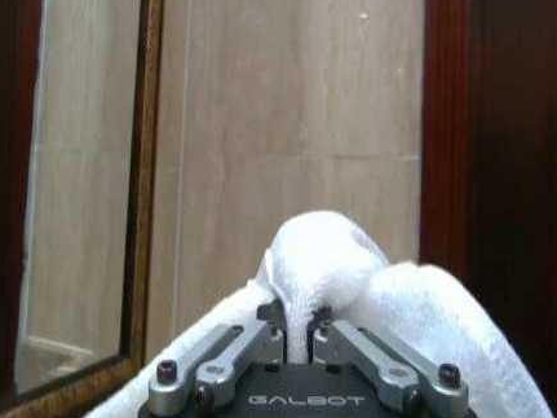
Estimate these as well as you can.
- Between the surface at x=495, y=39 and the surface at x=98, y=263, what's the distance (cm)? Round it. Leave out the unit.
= 73
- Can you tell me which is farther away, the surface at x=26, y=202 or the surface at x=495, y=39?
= surface at x=26, y=202
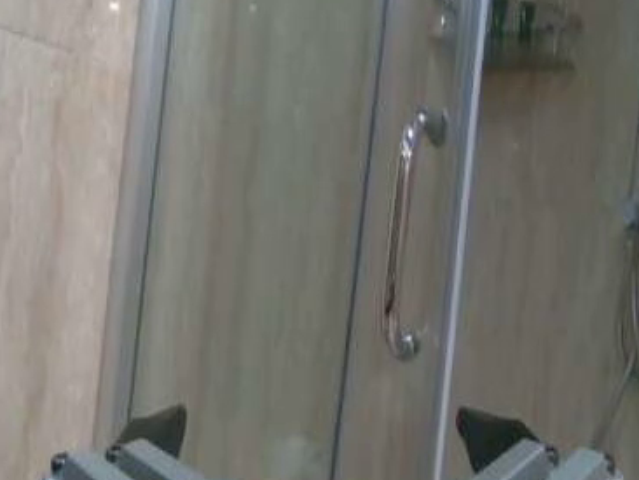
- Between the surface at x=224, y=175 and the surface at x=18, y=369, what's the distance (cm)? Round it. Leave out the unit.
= 30
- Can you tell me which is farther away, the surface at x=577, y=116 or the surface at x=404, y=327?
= surface at x=577, y=116
